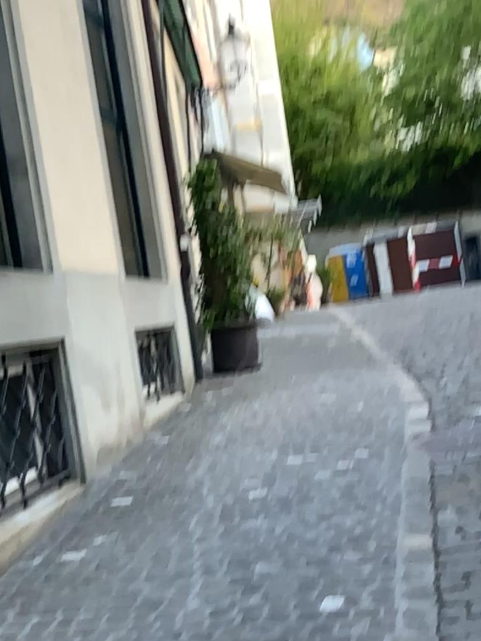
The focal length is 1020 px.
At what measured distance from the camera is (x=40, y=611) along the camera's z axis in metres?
3.96

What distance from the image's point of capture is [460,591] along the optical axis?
341 centimetres

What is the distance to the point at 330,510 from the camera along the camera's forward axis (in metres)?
4.68

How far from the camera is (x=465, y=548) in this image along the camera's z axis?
152 inches

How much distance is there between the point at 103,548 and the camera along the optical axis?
15.3 feet

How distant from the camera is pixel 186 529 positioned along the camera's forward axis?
4.77 metres

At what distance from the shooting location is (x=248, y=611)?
141 inches
